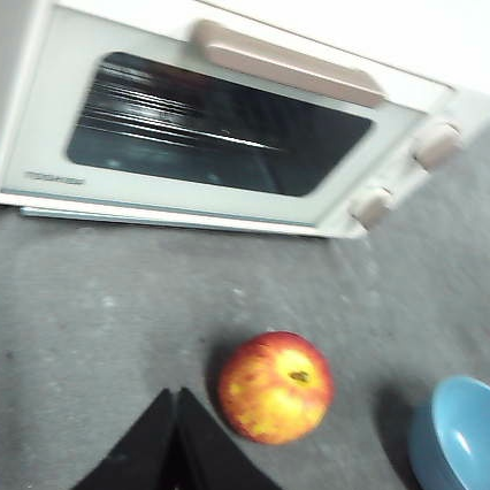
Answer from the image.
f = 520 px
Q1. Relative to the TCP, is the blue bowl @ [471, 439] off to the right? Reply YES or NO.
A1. YES

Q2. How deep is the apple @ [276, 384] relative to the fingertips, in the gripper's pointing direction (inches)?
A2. It's 7.4 in.

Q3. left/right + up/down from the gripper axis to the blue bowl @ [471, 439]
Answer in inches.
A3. You'd move 10.0 in right and 8.7 in down.

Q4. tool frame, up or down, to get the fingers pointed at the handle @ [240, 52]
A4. Move up.

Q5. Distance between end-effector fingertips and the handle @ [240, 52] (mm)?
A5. The handle @ [240, 52] is 215 mm away.

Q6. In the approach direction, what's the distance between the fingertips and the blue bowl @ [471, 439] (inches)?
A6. 10.7 in from the fingertips.

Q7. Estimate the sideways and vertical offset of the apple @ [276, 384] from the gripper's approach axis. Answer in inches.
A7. Move the gripper 2.5 in right and 4.5 in down.

